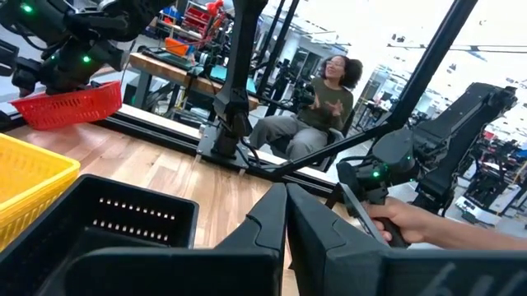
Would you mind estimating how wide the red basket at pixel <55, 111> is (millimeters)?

Maybe 56 millimeters.

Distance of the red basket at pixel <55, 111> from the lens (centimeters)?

Roughly 45.8 centimeters.

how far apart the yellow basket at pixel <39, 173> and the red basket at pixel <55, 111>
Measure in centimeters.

roughly 27.1 centimeters

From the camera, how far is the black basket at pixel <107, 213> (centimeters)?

Estimated at 28.6 centimeters.

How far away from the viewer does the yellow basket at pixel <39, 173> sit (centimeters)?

It's 25.0 centimeters away.

